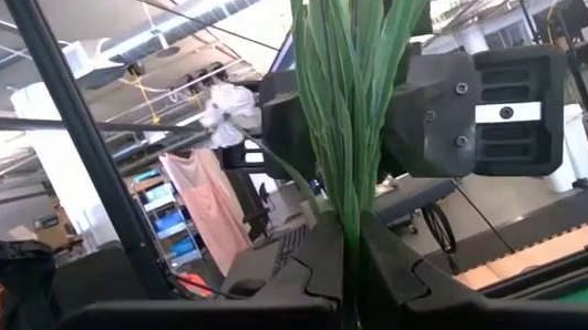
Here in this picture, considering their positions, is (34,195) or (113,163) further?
(34,195)

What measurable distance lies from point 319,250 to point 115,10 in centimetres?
401.1

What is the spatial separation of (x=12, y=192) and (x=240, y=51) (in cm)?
321.1

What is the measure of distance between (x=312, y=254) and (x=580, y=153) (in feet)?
12.010

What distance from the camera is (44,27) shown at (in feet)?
1.948

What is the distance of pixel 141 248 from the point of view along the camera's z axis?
603mm

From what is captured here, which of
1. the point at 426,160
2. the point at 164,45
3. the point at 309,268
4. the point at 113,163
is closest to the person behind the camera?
the point at 309,268

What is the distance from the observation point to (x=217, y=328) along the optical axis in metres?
0.035

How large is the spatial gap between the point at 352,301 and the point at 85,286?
1837 millimetres

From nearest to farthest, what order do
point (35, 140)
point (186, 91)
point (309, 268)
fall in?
point (309, 268)
point (35, 140)
point (186, 91)

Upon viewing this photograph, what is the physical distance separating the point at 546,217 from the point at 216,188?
3.699 metres

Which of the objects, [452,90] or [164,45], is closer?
[452,90]

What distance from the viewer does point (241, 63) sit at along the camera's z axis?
193.66 inches

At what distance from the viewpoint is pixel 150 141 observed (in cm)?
481.0

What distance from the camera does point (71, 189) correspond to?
3928 millimetres

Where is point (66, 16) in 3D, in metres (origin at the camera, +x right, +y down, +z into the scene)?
(-1.993, -1.309, 3.233)

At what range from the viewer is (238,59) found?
4.919 metres

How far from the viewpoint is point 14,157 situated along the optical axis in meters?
4.246

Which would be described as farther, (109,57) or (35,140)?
(35,140)

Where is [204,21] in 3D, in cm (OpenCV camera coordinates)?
(-80.9, -130.0, 328.5)

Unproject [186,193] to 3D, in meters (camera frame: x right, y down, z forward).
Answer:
(-1.297, 0.345, 4.407)

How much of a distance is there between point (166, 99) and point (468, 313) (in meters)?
5.210

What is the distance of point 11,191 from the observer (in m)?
4.290
